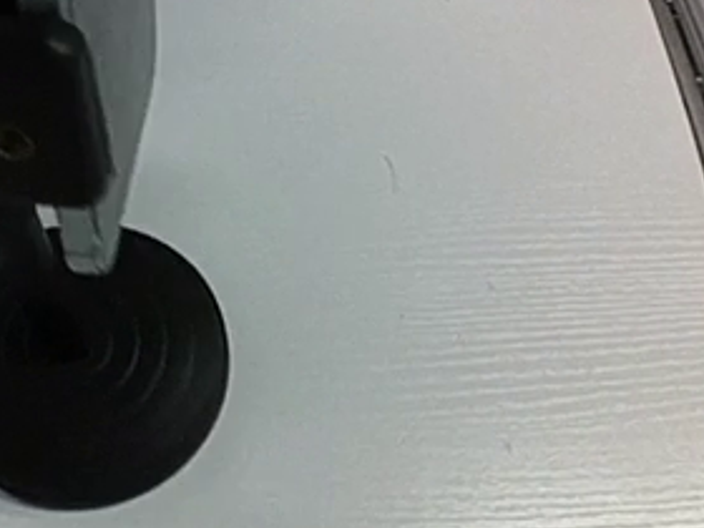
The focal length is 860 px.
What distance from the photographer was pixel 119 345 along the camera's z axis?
29.7cm

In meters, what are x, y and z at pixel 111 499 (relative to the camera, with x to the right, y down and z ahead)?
(-0.082, 0.083, 0.282)

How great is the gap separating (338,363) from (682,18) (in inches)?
10.43

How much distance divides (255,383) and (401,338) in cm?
5.8

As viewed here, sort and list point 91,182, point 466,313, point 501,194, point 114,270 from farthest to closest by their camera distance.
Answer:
point 501,194 > point 466,313 > point 114,270 > point 91,182

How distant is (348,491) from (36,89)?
0.709 feet

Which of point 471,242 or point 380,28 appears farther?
point 380,28

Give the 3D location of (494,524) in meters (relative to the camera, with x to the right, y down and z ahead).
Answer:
(0.052, 0.093, 0.295)

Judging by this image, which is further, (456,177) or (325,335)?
(456,177)

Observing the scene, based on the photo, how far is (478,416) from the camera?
0.314 m

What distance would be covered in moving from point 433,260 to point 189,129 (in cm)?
12.0

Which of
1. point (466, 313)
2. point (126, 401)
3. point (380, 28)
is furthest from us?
point (380, 28)

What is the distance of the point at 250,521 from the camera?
0.948 ft

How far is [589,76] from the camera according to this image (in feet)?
1.298

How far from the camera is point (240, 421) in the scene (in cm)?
30.5

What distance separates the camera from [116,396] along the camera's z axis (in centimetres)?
28.9

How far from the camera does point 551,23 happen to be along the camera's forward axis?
1.344 feet

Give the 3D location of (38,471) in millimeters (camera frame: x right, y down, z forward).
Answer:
(-107, 73, 277)

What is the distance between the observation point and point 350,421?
30.9 centimetres

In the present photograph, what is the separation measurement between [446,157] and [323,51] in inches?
3.10

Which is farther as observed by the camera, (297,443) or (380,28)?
(380,28)

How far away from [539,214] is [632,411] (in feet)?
0.298

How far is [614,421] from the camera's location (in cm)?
31.7
